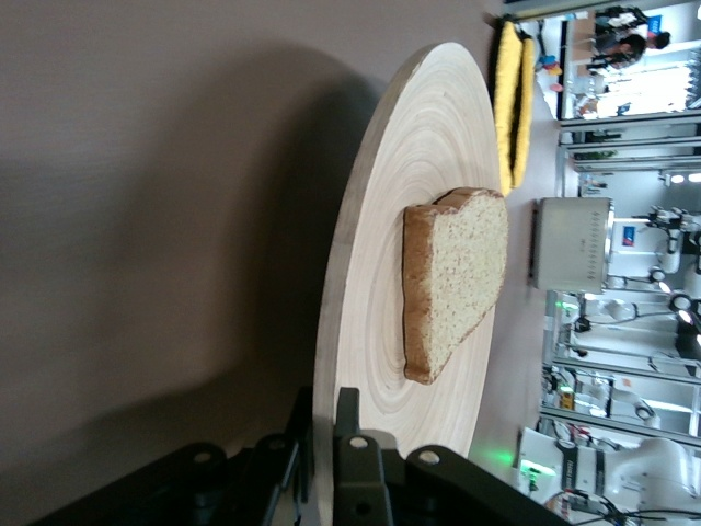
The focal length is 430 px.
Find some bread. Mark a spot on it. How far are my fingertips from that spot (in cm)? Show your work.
Where the fingertips would meet: at (327, 428), depth ~ 16.4 cm
Bread: at (456, 236), depth ~ 27.7 cm
Forward = object depth - fingertip depth = 27.7 - 16.4 = 11.3 cm
Right of the fingertips ~ 7.7 cm
Down from the fingertips ~ -8.3 cm
Distance = sqrt(forward**2 + right**2 + down**2) = sqrt(11.3**2 + 7.7**2 + (-8.3)**2) = 16.0 cm
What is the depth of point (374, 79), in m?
0.276
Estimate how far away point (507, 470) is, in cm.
99.7
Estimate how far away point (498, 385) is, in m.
0.803
